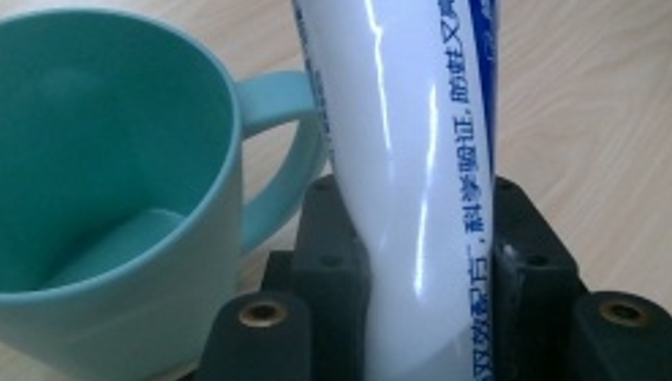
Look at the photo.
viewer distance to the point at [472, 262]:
3 inches
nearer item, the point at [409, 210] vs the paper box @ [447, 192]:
Paper box not visible
